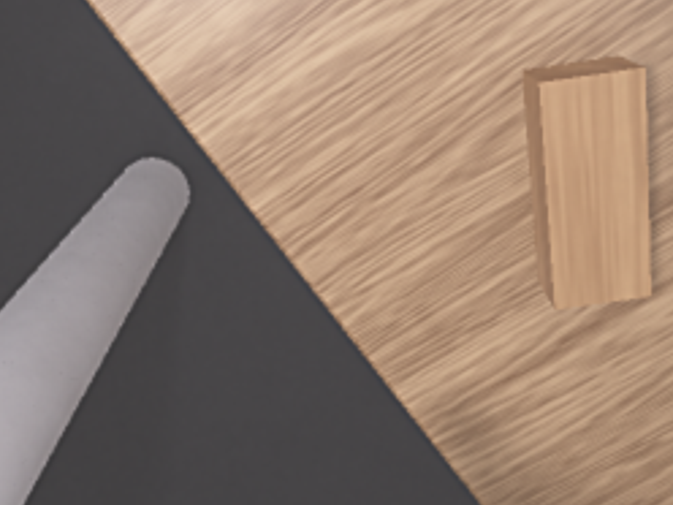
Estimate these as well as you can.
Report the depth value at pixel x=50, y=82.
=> 98.1 cm
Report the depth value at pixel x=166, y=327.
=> 111.0 cm
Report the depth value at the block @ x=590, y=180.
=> 28.5 cm
